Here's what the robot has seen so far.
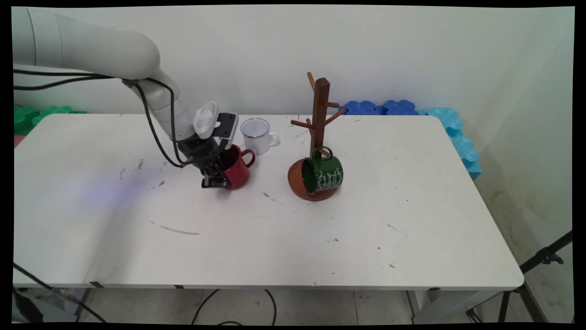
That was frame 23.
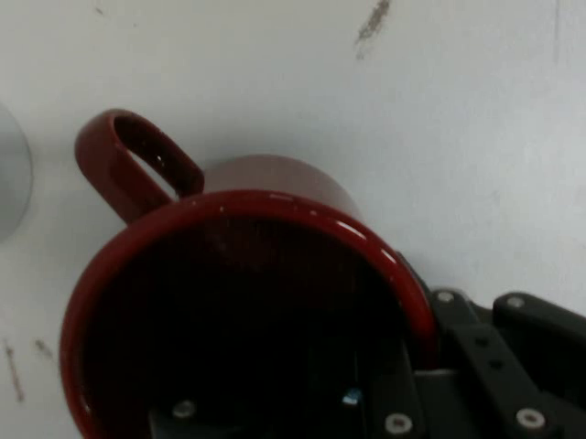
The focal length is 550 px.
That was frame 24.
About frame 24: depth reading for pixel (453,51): 0.221 m
